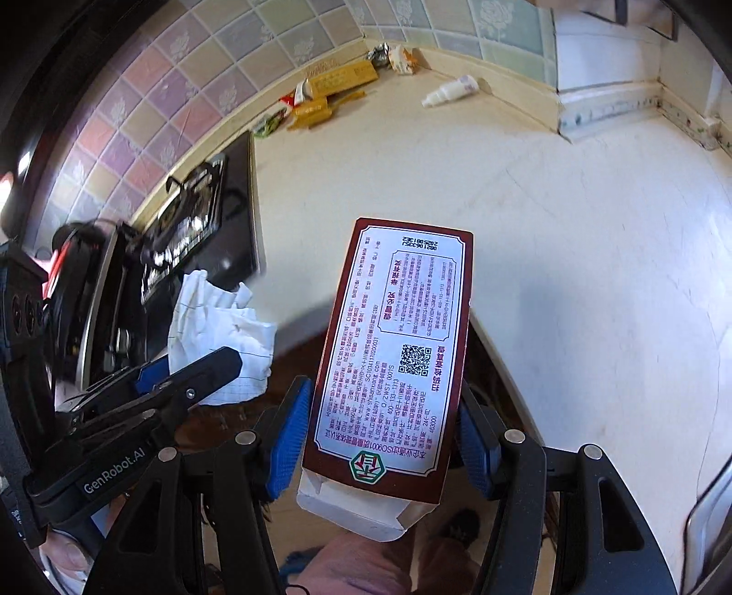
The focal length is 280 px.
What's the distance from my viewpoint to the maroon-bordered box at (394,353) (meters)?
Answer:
approx. 0.095 meters
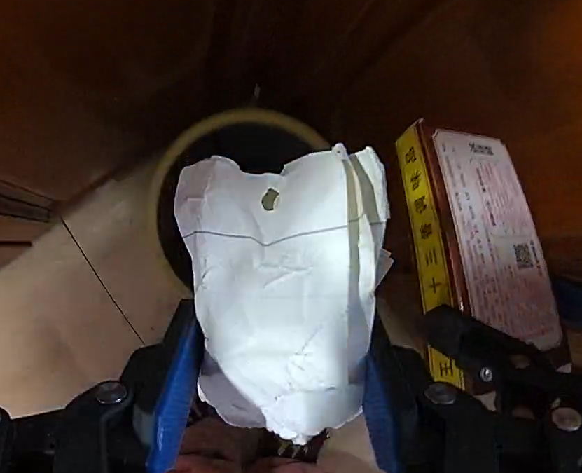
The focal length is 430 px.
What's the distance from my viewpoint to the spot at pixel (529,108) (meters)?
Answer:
approx. 0.232 meters
